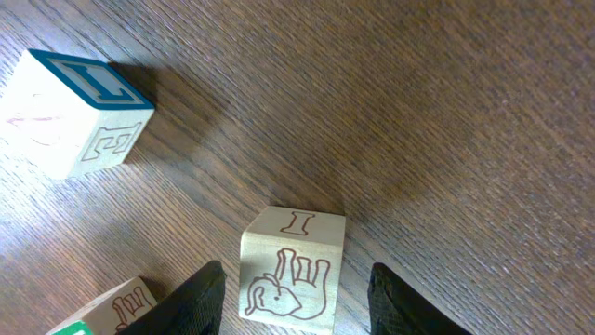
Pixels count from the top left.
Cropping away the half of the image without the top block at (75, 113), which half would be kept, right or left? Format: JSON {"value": "left"}
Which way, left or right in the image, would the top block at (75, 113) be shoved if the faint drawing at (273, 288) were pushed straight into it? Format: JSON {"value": "left"}
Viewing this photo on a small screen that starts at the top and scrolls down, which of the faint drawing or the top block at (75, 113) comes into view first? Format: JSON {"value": "the top block"}
